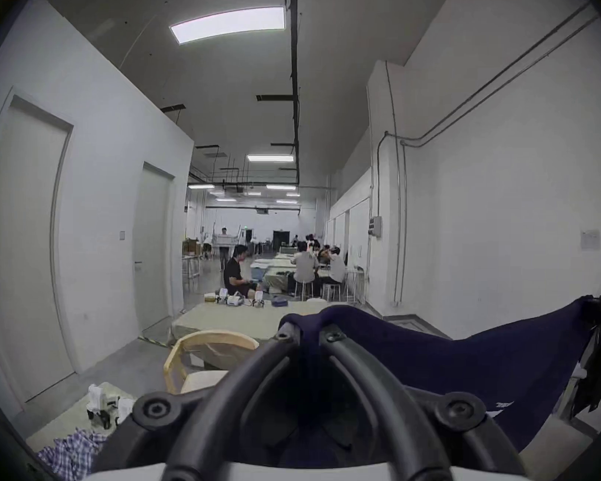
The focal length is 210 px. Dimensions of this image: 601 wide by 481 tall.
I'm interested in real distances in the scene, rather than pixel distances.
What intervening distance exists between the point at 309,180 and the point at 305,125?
7.411 ft

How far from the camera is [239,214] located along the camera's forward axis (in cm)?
678.4

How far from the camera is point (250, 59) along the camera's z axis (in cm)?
313.6

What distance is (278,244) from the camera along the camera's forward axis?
676.4 centimetres

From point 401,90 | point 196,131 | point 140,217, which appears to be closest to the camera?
point 140,217

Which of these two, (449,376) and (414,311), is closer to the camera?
(449,376)

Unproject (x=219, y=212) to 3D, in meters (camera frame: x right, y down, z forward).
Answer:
(-2.742, -0.939, 6.740)

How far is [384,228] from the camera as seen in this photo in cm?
350.5

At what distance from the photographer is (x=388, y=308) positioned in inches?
130.54

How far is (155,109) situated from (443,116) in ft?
13.589

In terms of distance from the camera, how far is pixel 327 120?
17.307ft

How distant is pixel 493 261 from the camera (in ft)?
5.324

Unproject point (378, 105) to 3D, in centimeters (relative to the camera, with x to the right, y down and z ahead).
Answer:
(158.1, -277.0, 352.0)

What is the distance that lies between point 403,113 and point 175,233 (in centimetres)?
462.5

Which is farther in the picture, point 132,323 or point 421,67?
point 421,67

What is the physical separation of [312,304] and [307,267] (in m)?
1.742

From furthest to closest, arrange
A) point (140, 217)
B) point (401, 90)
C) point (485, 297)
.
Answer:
point (401, 90), point (140, 217), point (485, 297)

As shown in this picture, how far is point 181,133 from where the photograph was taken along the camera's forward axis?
279.1cm

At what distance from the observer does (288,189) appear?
22.316ft

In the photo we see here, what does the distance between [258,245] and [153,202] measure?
4.361 metres

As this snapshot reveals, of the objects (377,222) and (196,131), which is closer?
(377,222)

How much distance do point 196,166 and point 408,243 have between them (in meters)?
7.613

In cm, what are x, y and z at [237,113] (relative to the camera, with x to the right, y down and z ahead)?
(-179.5, -354.8, 502.5)
